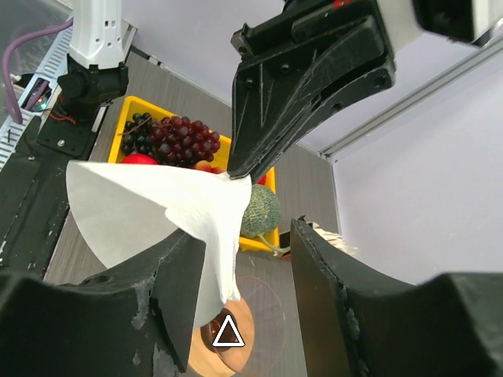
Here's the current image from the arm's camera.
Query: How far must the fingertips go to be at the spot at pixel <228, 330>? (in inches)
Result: 13.4 in
